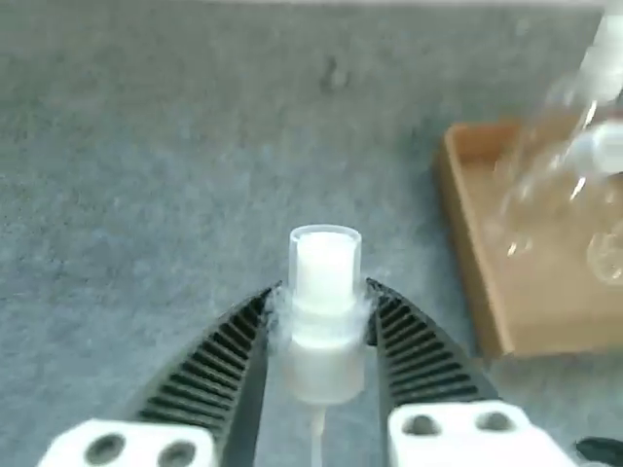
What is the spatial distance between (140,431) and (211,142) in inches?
12.08

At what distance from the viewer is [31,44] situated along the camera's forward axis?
408mm

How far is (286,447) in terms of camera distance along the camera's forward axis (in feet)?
0.893

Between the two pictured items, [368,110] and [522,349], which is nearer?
[522,349]

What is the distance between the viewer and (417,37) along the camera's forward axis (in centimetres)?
38.2

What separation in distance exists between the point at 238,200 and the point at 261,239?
3.7 centimetres

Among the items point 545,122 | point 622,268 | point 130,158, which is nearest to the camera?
point 545,122

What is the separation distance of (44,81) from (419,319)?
41.5cm

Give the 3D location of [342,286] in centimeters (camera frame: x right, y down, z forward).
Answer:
(0.8, 1.4, 11.3)

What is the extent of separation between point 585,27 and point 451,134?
0.618 ft

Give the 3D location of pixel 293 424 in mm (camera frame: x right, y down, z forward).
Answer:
(-11, 120, 277)

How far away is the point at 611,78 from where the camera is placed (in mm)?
218

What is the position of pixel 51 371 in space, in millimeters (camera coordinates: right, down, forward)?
(-176, 93, 297)

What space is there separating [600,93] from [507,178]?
0.107 meters

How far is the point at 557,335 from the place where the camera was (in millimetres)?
288

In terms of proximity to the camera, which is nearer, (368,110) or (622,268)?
(622,268)

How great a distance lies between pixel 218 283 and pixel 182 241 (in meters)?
0.044

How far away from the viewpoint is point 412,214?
0.324 m

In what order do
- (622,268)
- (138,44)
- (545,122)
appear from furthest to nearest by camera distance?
(138,44)
(622,268)
(545,122)

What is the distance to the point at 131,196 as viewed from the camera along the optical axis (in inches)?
13.54

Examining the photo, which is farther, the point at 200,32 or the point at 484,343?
the point at 200,32

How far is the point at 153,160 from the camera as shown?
0.355 m

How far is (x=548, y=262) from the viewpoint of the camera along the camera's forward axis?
305 mm
